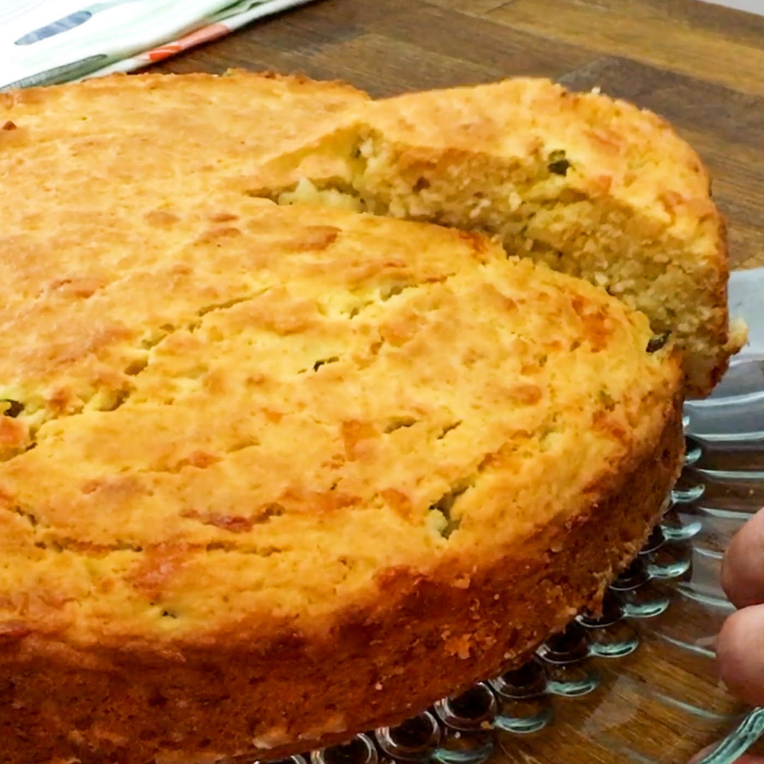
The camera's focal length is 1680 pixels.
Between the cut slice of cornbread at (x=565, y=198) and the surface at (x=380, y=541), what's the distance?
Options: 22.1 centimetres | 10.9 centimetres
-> 10.9 centimetres
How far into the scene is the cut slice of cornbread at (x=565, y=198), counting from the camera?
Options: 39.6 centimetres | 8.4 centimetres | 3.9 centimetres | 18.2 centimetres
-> 39.6 centimetres
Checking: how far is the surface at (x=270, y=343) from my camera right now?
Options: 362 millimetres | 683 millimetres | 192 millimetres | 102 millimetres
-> 362 millimetres
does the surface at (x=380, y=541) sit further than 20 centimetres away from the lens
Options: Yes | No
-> Yes
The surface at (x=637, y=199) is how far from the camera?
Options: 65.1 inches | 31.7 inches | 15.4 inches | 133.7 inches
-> 15.4 inches
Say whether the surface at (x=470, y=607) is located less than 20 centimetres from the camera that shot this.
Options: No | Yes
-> No
